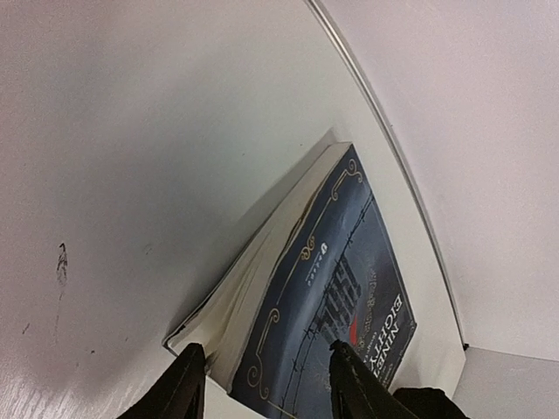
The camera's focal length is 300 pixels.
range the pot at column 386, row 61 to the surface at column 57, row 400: Not found
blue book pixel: column 332, row 288
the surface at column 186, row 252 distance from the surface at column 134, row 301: 30 mm
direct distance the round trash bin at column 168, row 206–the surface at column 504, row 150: Not in view
